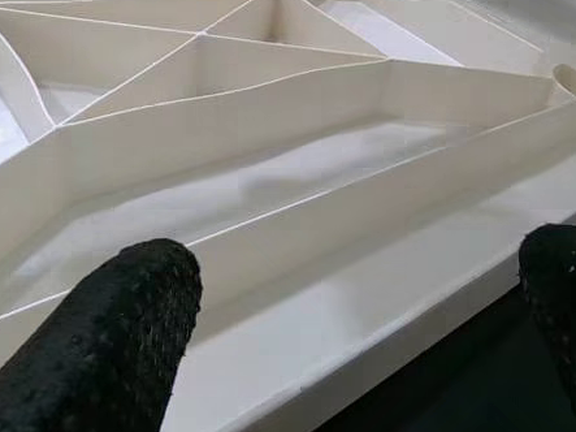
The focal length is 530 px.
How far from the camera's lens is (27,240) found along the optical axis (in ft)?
0.584

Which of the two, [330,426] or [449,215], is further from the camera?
[449,215]

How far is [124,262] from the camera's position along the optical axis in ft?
0.276

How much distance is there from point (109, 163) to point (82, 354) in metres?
0.143

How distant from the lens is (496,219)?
226 mm

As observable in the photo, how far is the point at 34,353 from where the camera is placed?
0.210 ft

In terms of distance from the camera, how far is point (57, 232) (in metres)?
0.183

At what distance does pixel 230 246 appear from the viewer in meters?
0.163

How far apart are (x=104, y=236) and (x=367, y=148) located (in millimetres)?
127

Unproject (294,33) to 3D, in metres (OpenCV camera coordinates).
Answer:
(0.004, -0.107, 0.308)

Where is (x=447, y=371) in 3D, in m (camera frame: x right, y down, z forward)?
(0.052, 0.050, 0.168)

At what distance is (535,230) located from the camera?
0.315 feet

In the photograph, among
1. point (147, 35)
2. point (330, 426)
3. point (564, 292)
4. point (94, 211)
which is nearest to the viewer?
point (564, 292)

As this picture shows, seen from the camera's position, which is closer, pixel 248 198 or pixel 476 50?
pixel 248 198

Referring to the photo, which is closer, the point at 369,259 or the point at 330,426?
the point at 330,426

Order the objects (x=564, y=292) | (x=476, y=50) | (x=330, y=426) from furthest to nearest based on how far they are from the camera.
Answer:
(x=476, y=50) → (x=330, y=426) → (x=564, y=292)

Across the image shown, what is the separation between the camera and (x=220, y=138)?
220 mm

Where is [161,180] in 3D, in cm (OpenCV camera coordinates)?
(-4.9, -1.4, 21.1)

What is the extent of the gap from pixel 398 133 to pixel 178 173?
0.116 metres

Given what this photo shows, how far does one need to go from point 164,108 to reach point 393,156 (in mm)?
111

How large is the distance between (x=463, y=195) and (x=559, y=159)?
0.267 ft

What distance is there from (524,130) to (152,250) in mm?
221

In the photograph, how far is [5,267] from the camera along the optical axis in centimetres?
16.9
